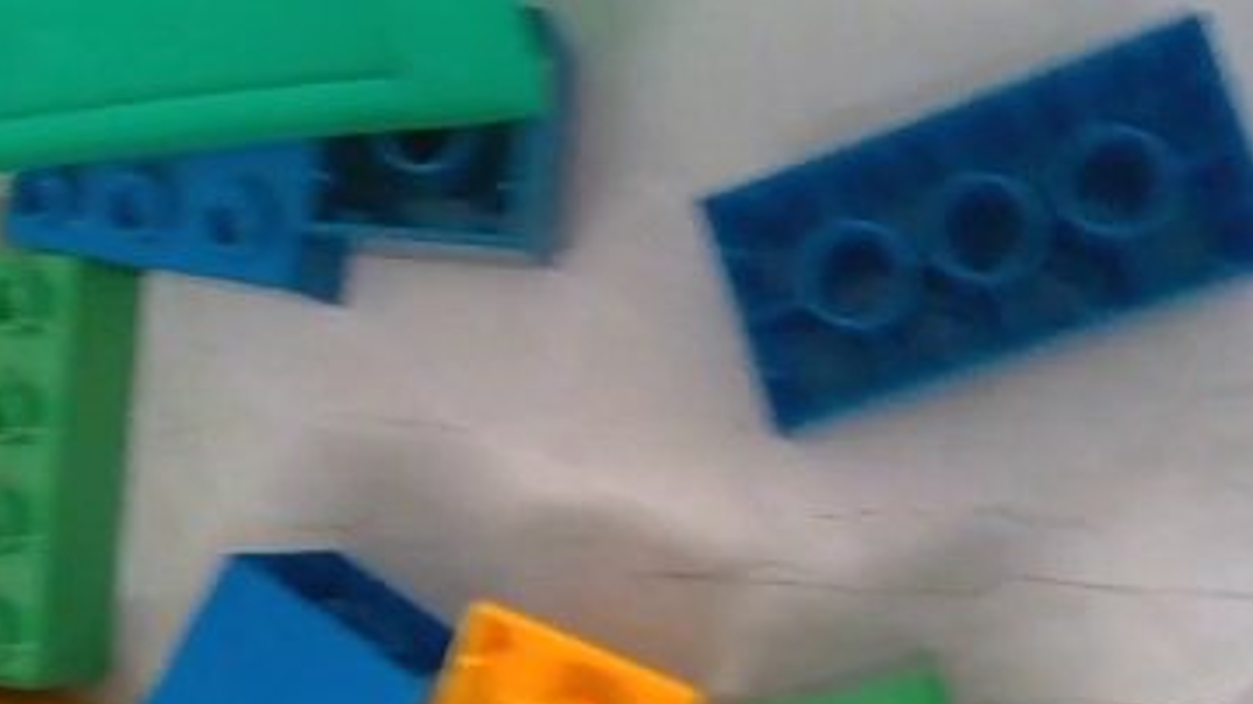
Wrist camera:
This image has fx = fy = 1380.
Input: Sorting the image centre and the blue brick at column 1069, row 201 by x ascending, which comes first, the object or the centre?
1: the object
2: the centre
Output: 2
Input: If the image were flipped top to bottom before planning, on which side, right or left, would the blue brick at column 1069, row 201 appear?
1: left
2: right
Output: 2
